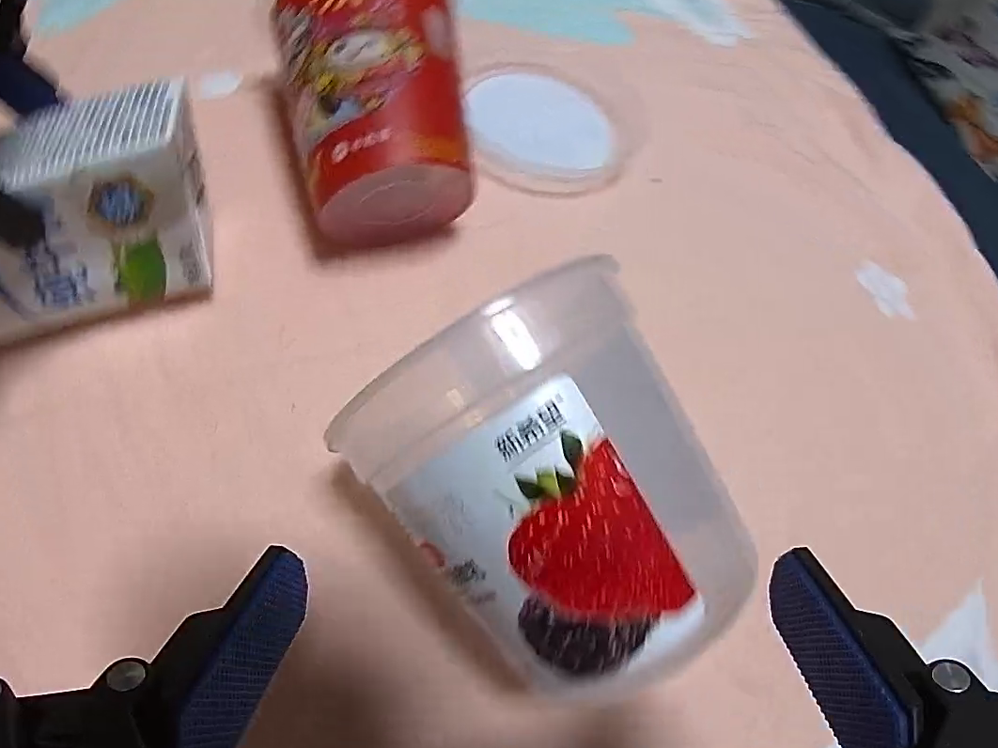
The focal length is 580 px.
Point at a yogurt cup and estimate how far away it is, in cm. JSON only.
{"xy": [530, 446], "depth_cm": 10.2}
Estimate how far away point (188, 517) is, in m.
0.145
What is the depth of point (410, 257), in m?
0.197
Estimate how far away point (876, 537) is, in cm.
21.1
